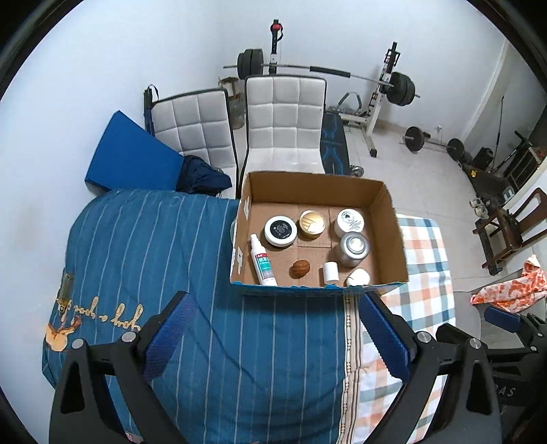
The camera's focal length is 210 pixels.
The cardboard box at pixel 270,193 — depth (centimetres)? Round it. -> The cardboard box at pixel 270,193 sits about 52 centimetres away.
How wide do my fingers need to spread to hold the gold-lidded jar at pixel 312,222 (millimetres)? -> Somewhere near 65 millimetres.
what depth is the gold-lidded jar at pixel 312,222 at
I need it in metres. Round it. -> It's 0.49 metres away.
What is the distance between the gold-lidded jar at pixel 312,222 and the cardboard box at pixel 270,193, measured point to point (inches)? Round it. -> Close to 5 inches.
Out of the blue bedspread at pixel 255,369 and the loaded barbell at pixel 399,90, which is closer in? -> Looks like the blue bedspread.
